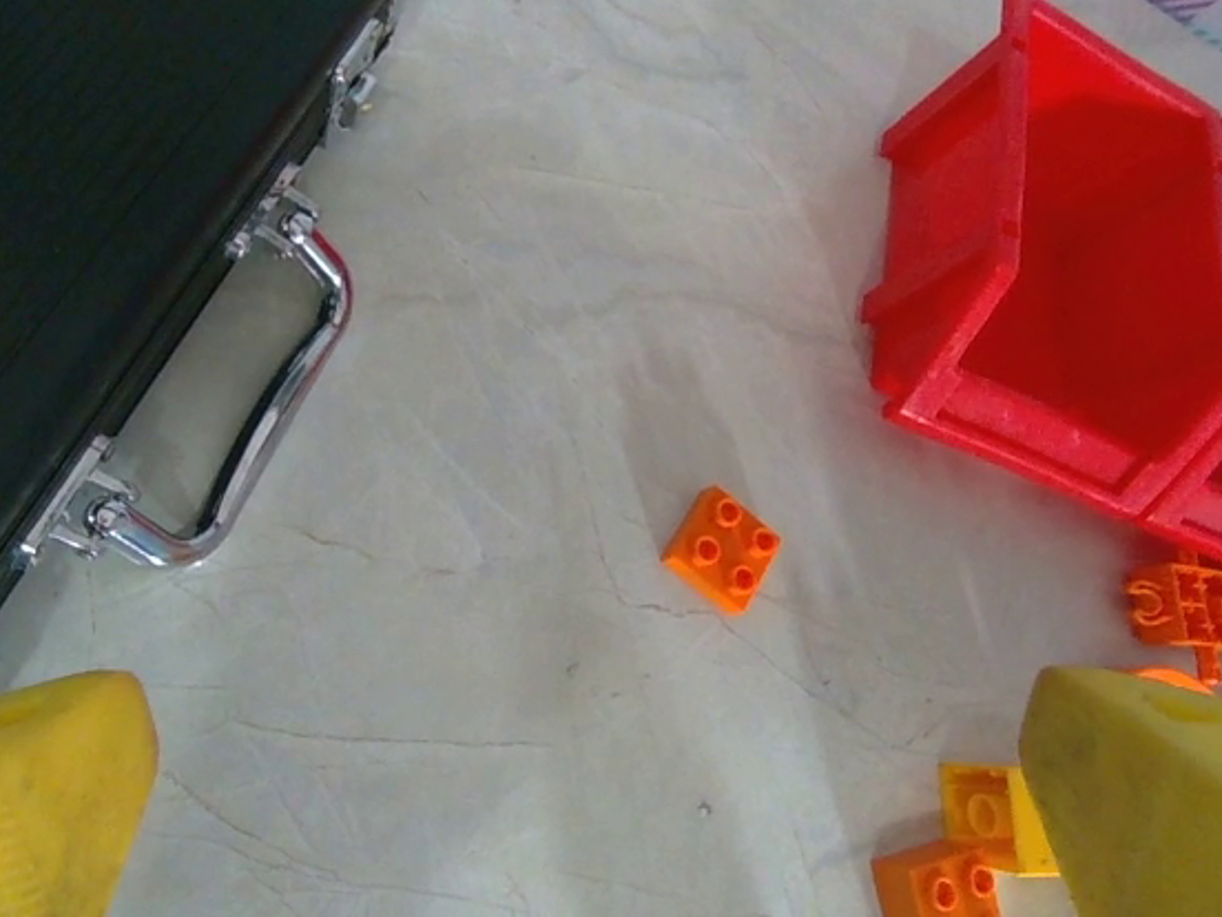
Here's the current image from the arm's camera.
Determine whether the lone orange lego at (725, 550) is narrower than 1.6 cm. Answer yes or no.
no

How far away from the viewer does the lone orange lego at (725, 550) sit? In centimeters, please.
~29.1 cm

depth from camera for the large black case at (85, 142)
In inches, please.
~8.0 in

